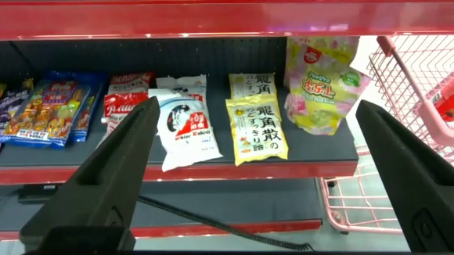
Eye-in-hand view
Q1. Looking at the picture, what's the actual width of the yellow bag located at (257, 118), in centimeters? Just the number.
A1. 12.3

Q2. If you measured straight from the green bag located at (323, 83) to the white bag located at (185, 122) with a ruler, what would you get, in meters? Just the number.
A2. 0.322

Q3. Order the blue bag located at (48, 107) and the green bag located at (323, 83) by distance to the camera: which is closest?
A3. green bag

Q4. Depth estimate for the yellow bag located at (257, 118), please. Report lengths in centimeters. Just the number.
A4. 64.0

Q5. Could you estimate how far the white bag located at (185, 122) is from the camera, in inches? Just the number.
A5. 23.4

